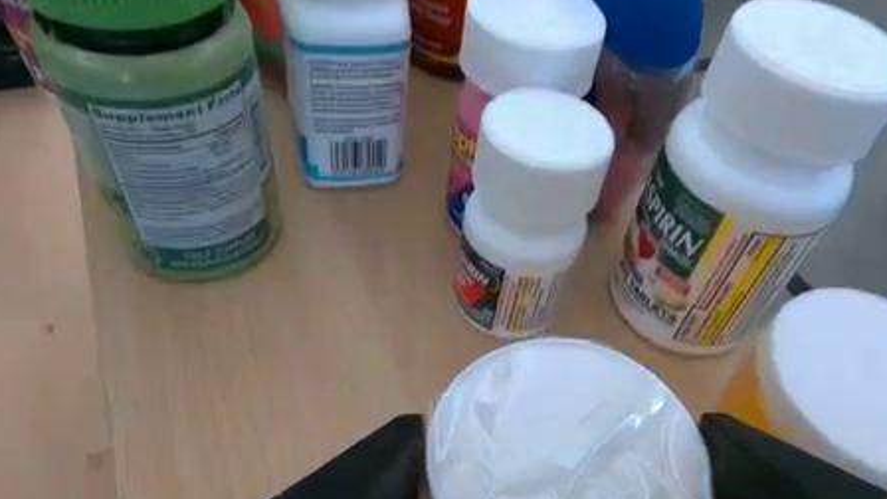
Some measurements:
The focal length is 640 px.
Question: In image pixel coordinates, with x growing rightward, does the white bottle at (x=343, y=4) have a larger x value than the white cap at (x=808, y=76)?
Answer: No.

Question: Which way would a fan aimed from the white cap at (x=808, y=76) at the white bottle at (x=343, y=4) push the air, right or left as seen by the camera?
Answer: Left.

